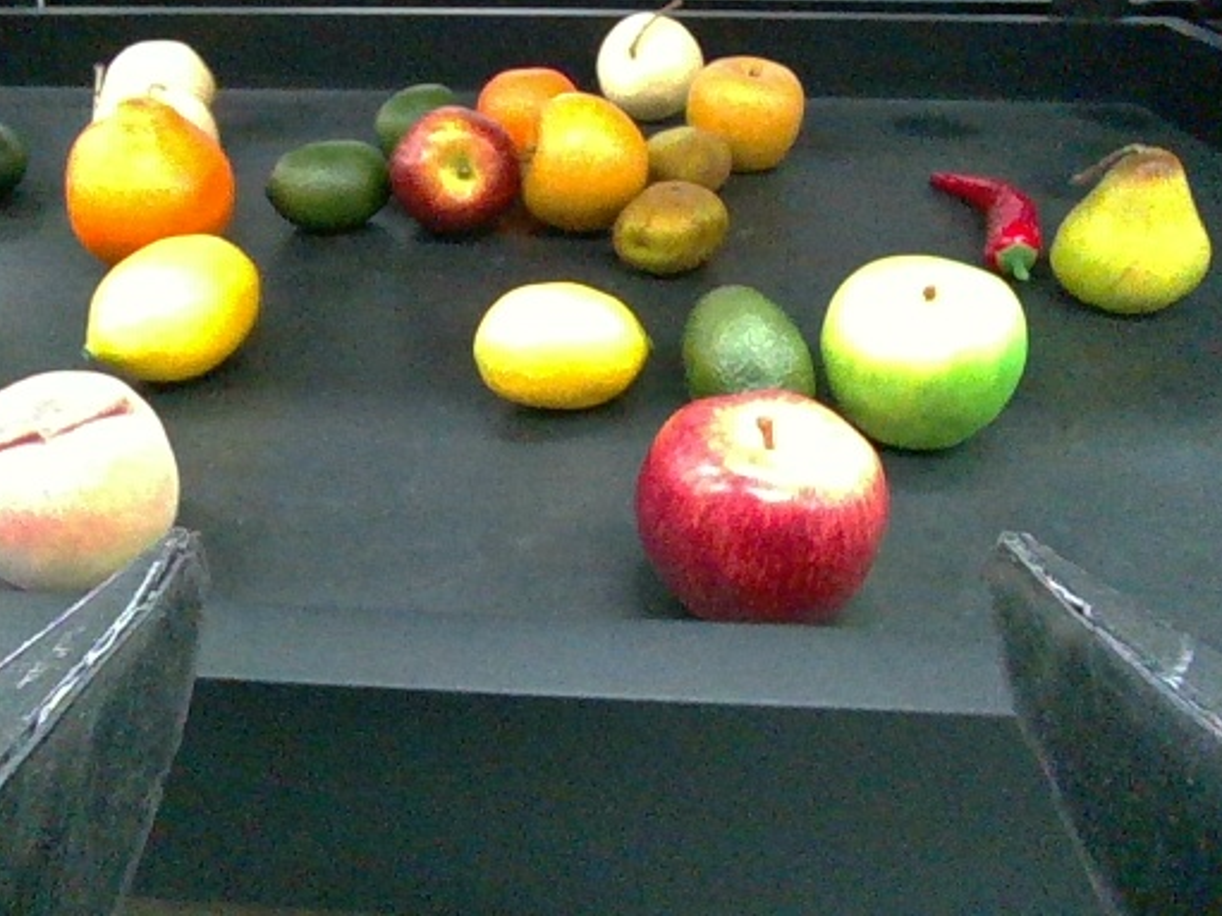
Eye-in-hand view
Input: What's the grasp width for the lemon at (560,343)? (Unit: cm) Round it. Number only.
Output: 8
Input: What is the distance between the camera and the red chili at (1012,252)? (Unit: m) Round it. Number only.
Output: 0.56
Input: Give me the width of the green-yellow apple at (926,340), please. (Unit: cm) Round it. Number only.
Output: 8
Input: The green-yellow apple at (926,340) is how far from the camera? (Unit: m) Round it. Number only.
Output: 0.40
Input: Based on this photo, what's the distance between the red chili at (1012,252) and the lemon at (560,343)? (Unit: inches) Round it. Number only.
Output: 12
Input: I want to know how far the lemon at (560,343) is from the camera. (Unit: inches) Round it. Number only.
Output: 17
